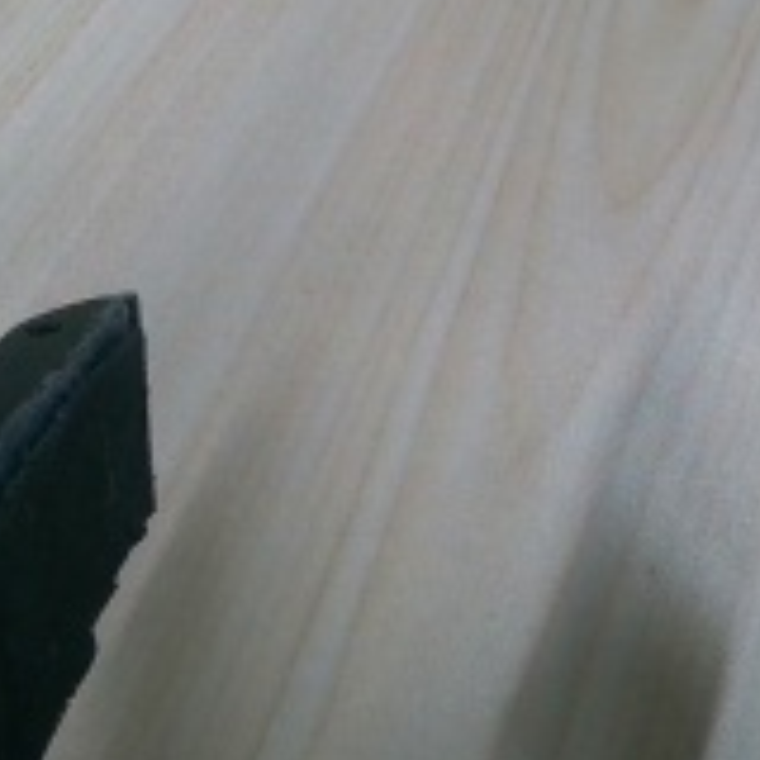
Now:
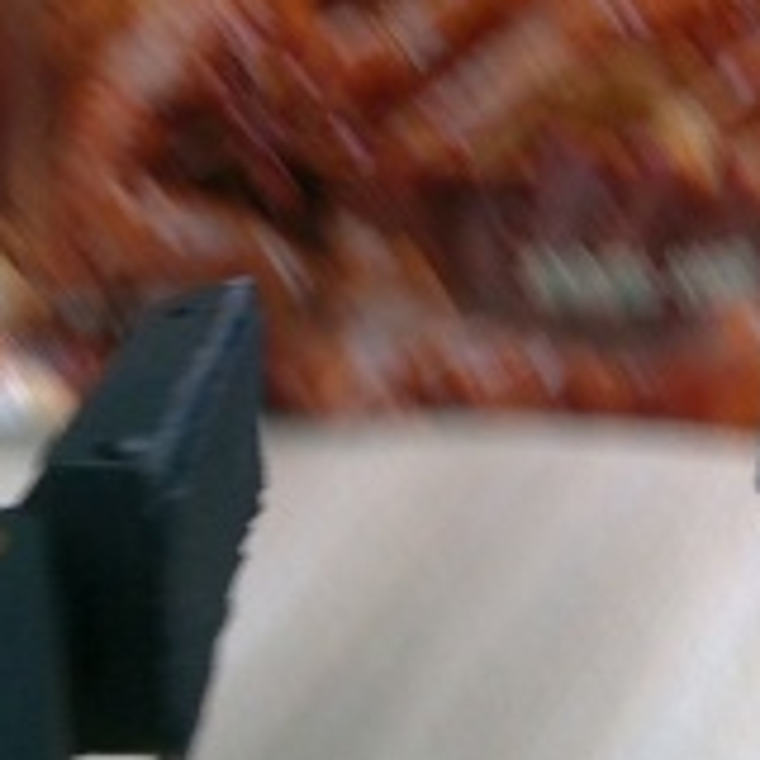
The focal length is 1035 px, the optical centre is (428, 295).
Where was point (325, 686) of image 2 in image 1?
out of view
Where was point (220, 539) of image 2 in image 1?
on the gripper
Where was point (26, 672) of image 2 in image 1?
on the gripper
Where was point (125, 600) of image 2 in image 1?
on the gripper
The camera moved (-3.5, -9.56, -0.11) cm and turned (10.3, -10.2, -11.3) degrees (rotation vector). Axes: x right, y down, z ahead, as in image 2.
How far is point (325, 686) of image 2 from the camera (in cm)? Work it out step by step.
In image 1: out of view, so can't triangulate
Depth ≈ 16.6 cm
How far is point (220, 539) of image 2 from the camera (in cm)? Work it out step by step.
In image 1: it moves with the camera, so can't triangulate
Depth ≈ 8.4 cm
